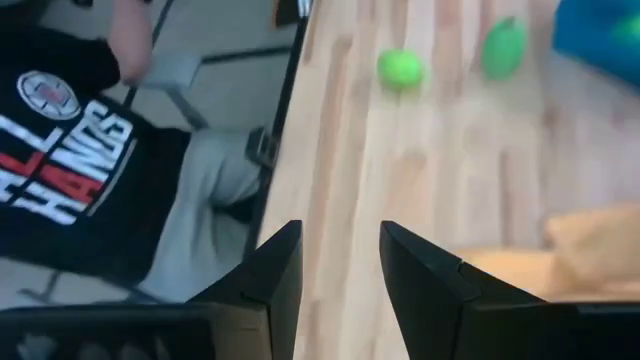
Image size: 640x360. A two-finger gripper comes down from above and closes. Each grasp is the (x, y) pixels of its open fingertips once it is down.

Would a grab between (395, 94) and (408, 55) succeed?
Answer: Yes

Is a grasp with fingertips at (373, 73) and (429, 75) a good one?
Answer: Yes

